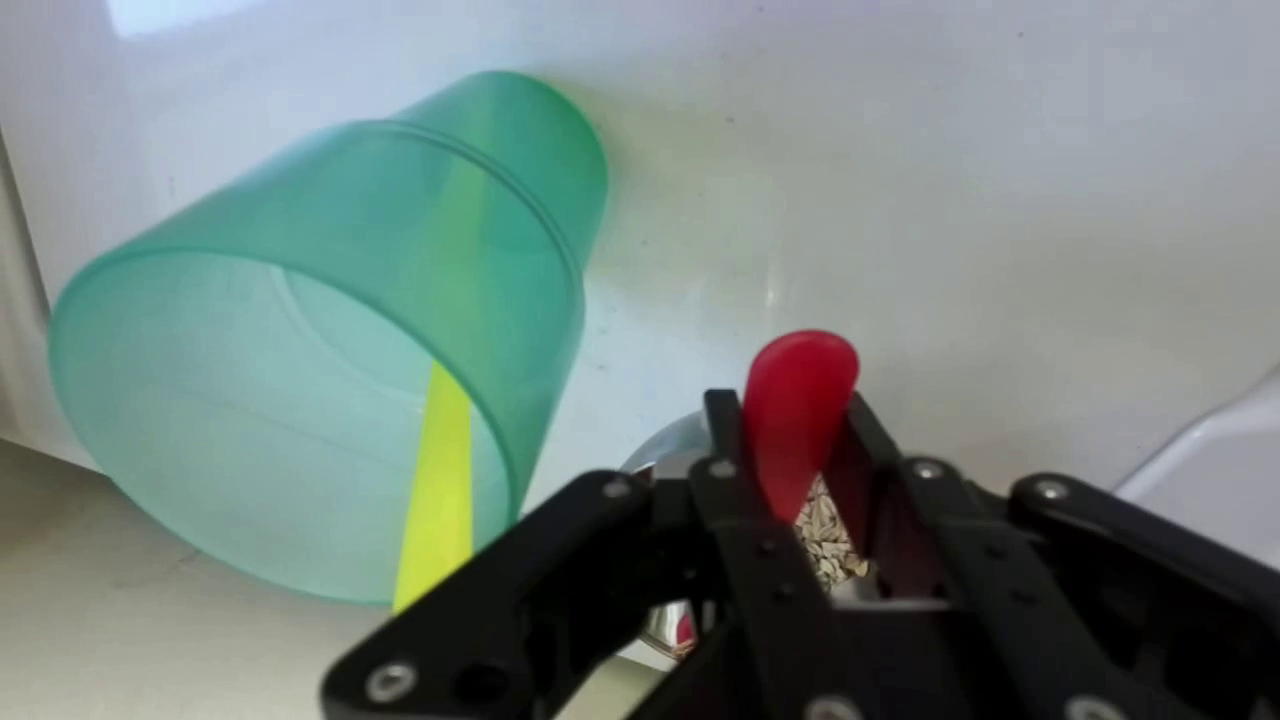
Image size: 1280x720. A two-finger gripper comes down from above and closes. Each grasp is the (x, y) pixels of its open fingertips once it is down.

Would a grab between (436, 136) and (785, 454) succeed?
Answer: No

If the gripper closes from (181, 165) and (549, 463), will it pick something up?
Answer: Yes

